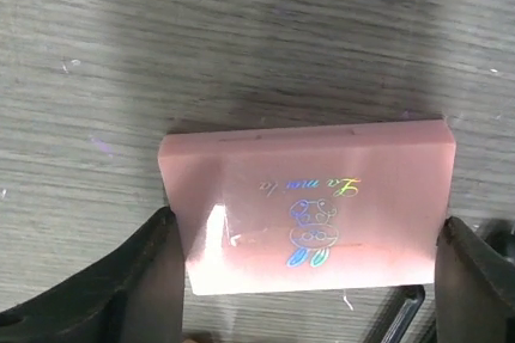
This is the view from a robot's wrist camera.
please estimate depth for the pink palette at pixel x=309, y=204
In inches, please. 5
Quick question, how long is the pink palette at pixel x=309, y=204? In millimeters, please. 69
